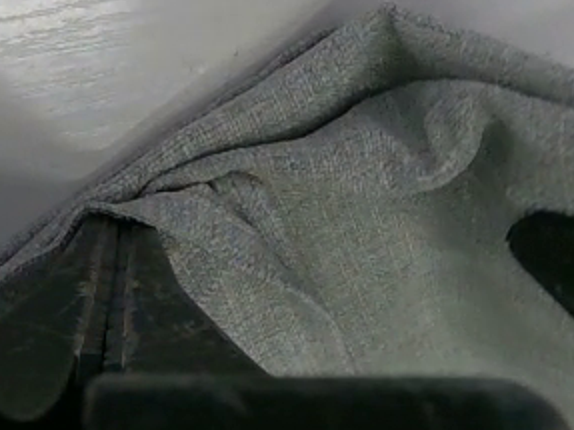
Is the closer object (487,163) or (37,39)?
(37,39)

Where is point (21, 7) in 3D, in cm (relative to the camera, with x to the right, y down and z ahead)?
(-4.1, -3.2, 11.5)

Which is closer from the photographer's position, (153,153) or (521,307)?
(153,153)

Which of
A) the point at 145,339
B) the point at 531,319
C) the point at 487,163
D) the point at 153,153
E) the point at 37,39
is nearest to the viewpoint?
the point at 145,339

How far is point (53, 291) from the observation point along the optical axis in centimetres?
10.2

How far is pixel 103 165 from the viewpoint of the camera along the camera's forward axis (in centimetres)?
14.2

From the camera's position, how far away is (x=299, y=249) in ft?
0.57

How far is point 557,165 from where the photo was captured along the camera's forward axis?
0.15m

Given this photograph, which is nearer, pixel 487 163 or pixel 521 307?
pixel 487 163

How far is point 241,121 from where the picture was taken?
0.489 feet

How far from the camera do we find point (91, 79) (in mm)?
130

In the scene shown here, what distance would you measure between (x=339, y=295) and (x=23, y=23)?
102 mm

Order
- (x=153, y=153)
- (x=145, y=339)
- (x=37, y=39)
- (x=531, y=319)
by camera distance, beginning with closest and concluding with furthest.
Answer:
1. (x=145, y=339)
2. (x=37, y=39)
3. (x=153, y=153)
4. (x=531, y=319)

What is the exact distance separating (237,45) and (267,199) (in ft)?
0.11

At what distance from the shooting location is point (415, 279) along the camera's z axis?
0.20 m

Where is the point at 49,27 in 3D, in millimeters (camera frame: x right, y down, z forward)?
(-38, -30, 120)

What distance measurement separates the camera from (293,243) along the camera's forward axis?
171 mm

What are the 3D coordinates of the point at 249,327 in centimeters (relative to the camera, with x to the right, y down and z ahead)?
(-0.9, 2.4, 17.2)

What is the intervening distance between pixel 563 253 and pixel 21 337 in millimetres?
103

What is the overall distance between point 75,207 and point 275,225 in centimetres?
4.3

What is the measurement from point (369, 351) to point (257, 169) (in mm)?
73

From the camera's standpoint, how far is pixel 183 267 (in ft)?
0.50

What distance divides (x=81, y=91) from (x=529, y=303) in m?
0.11
